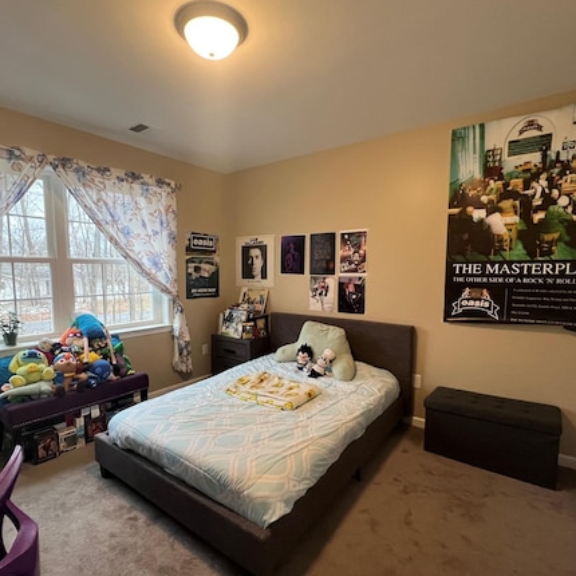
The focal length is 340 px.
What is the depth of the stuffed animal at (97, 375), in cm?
262.1
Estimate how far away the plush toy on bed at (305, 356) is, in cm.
299.4
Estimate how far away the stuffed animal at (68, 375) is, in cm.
253.1
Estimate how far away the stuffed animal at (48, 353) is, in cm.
258.4
